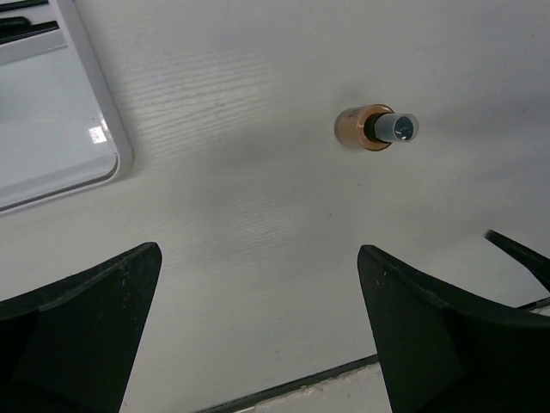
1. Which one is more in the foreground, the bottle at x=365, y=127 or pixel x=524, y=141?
the bottle at x=365, y=127
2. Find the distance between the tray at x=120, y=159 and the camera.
249 millimeters
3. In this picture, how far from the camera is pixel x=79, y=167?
279 millimeters
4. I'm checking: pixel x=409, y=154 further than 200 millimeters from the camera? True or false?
true
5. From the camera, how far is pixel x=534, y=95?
327 millimeters
